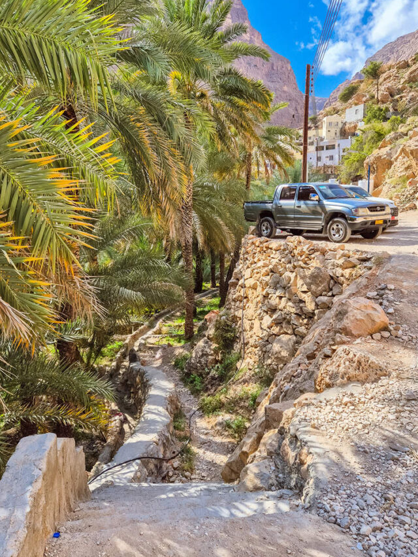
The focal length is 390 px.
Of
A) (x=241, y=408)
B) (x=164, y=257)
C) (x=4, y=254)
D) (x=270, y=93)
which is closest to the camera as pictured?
(x=4, y=254)

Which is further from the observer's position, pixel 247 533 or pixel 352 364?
pixel 352 364

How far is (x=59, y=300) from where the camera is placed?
198 inches

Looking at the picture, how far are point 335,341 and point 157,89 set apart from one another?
6157mm

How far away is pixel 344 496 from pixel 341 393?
1.91m

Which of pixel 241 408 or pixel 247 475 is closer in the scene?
pixel 247 475

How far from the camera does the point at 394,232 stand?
12485 mm

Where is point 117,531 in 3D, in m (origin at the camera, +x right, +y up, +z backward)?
(-0.76, -2.11, -3.36)

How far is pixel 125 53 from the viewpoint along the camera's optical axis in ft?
23.4

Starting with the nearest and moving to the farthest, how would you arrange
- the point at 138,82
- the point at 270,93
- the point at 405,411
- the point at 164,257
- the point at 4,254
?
the point at 4,254 → the point at 405,411 → the point at 138,82 → the point at 164,257 → the point at 270,93

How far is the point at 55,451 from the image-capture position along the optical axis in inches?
153

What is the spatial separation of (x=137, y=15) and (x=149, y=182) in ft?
10.9

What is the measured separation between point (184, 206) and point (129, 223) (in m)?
3.29

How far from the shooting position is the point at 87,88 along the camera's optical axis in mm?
3904

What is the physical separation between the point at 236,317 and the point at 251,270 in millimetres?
1653

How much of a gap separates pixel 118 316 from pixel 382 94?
5635cm

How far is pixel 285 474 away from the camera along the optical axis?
4.79 m

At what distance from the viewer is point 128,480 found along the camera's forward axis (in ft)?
23.1

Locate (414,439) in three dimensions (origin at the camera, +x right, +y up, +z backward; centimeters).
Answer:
(229, -179, -436)

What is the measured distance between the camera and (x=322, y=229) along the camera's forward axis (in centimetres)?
1135

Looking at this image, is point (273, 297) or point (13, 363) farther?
point (273, 297)

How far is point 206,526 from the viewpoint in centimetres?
348

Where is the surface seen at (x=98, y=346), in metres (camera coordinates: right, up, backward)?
(-3.57, -2.19, -12.90)
